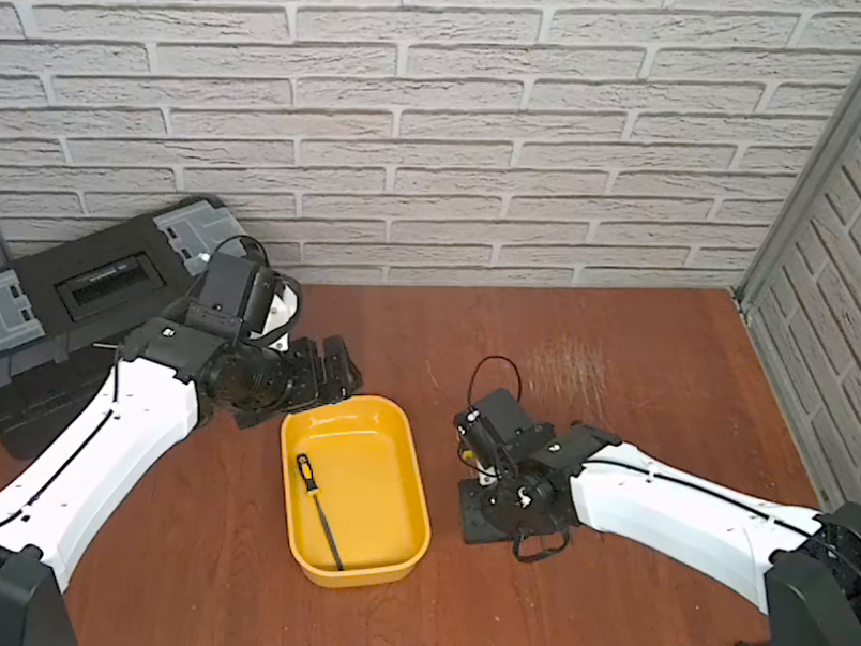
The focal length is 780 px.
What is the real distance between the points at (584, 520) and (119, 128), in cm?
79.4
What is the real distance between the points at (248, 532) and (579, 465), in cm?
47.1
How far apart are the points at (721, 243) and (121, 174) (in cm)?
91.3
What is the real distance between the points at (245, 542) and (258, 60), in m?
0.605
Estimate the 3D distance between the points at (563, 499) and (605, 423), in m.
0.469
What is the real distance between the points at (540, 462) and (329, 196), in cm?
61.7
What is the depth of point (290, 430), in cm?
99.9
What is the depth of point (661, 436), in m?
1.066
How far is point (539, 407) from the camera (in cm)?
109.2
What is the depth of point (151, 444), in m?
0.559
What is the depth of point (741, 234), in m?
1.193
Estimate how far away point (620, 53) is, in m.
0.971
